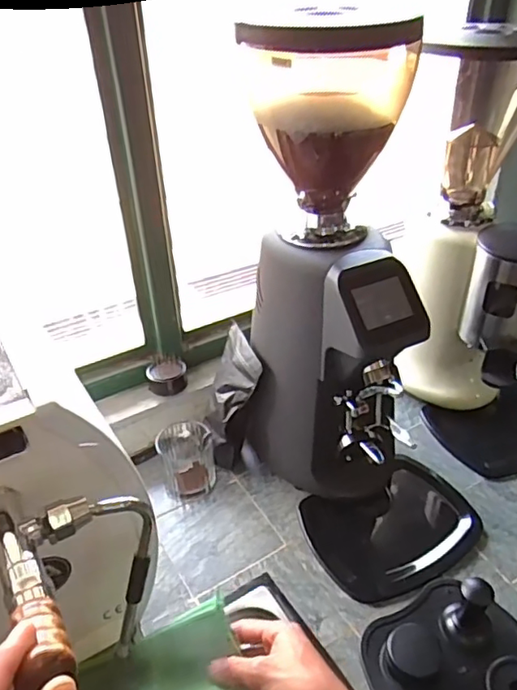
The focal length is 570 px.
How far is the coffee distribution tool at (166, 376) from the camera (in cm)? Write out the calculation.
Edges: (145, 375), (186, 375)
Physical size across the line of sight: about 6.9 cm
Apparent size = 186 - 145 = 41 px
Distance from the camera = focal length * physical size / apparent size = 570 * 6.9 / 41 = 95.9 cm
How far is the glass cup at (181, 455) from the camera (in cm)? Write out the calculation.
Edges: (185, 421), (185, 499)
Physical size across the line of sight: about 12.3 cm
Apparent size = 499 - 421 = 78 px
Distance from the camera = focal length * physical size / apparent size = 570 * 12.3 / 78 = 89.9 cm
